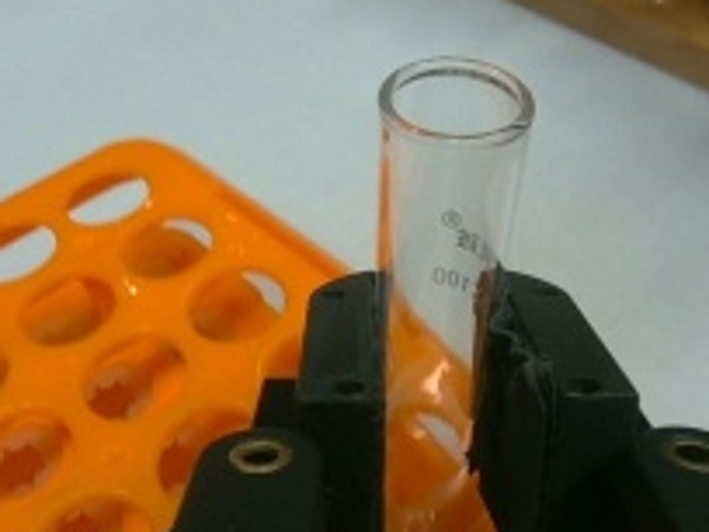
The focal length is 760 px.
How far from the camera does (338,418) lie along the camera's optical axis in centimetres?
7.5

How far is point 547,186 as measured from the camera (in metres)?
0.231

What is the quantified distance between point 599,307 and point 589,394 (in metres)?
0.129

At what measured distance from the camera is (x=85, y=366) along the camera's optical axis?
5.18 inches

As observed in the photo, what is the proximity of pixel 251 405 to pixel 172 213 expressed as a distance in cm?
5.3

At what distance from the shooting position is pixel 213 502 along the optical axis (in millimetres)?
64

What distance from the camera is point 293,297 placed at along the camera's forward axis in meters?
0.140

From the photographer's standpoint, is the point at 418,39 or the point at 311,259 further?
the point at 418,39

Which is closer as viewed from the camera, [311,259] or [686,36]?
[311,259]

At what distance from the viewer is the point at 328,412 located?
74 millimetres

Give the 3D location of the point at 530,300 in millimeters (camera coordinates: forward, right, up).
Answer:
(94, 22, -4)

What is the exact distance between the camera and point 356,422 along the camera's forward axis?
0.075 meters

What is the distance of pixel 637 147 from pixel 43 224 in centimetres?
17.8

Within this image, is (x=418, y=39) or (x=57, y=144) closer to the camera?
(x=57, y=144)

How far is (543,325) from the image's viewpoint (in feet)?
0.289

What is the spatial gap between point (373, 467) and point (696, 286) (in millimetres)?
154

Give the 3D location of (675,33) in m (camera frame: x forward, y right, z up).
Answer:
(0.259, 0.109, 0.079)
